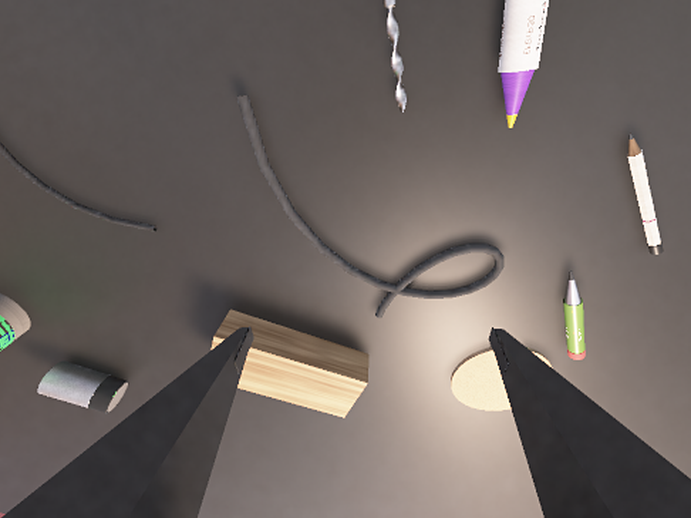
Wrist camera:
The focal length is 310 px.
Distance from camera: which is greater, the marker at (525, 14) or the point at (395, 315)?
the point at (395, 315)
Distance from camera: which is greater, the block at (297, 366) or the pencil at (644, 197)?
the block
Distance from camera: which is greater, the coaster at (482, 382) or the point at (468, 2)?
the coaster at (482, 382)
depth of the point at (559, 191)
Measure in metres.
around 0.193 m
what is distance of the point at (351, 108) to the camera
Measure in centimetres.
around 18.4 cm
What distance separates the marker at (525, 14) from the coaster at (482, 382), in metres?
around 0.277 m
